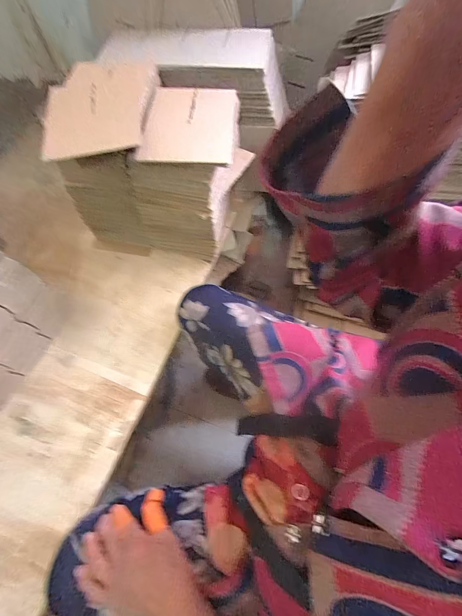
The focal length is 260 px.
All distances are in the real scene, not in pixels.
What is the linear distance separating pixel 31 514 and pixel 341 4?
111.1 centimetres

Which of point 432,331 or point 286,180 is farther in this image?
point 286,180

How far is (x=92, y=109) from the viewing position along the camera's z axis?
1.453 feet

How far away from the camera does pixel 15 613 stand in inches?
13.74

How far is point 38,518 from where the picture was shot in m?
0.401

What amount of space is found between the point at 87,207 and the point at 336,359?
0.551 meters

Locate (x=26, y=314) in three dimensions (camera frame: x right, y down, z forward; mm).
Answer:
(-360, 11, 465)

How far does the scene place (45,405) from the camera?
47.5cm

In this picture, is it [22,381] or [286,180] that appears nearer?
[286,180]

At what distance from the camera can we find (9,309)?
44.1cm

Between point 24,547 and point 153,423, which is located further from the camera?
point 153,423

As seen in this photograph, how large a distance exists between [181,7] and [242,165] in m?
0.330

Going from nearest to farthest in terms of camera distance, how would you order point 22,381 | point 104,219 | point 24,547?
1. point 24,547
2. point 22,381
3. point 104,219

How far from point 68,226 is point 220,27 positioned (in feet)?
1.843

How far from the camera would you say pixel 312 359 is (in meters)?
0.405

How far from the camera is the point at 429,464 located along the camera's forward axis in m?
0.144

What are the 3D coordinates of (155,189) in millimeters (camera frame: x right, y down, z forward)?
(-134, -210, 469)

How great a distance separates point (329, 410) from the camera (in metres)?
0.293

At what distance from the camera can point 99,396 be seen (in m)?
0.481

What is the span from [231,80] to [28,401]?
2.328ft

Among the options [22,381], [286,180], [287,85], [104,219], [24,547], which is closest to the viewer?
[286,180]

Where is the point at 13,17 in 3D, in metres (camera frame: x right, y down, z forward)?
(-0.554, -0.739, 0.673)

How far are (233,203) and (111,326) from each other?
1.387 feet
